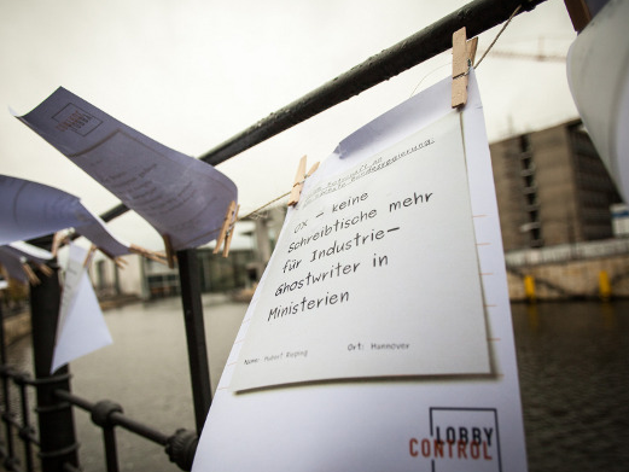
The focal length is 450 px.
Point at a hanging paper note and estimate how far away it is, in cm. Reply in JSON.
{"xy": [374, 274], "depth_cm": 34.2}
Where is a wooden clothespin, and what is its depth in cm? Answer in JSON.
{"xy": [461, 65], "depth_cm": 36.3}
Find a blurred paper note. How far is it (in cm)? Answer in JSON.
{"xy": [137, 168], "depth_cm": 49.8}
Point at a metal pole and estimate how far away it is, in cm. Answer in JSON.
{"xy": [196, 336], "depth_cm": 66.3}
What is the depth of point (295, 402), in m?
0.332
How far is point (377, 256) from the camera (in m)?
0.349
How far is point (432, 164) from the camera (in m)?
0.354
